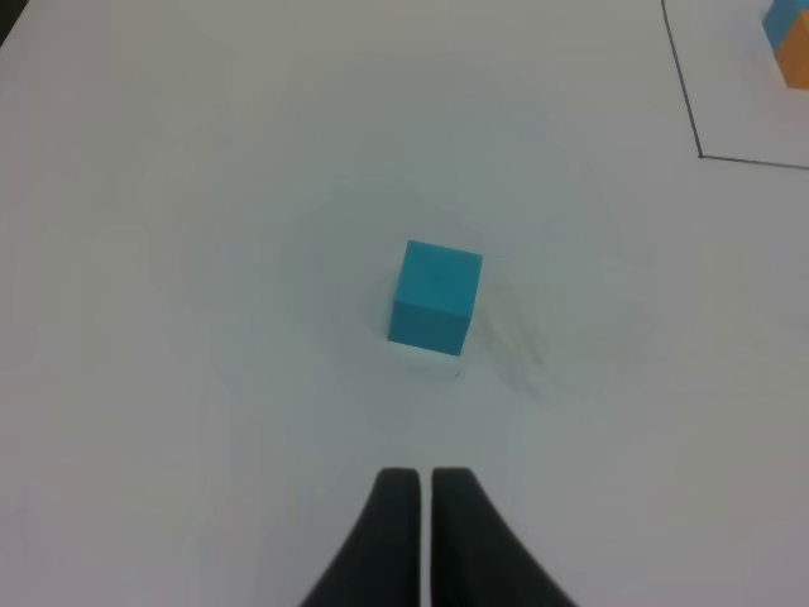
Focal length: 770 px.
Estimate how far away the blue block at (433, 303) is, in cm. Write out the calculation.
Real size ≈ 5.4 cm
Edges: (424, 348), (446, 248)
Size in pixels = sqrt((446 - 424)^2 + (348 - 248)^2) = 102 px
Depth = focal length * real size / size in pixels = 770 * 5.4 / 102 = 40.8 cm
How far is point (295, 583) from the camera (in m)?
0.336
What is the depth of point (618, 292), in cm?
44.7
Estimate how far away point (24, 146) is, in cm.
46.6
